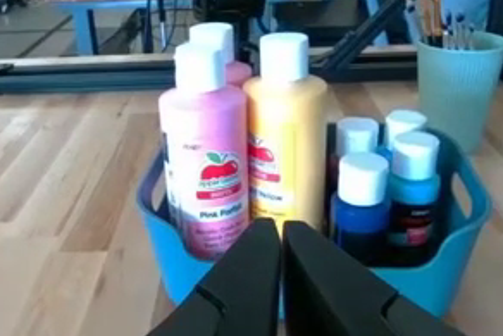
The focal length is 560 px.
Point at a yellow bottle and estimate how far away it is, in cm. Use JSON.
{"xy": [286, 93], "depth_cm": 31.4}
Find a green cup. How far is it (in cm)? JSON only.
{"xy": [459, 73], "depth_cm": 50.7}
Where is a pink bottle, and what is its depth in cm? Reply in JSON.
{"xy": [202, 107], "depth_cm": 29.5}
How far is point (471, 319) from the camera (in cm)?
30.7
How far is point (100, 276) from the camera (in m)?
0.365
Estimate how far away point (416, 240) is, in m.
0.338
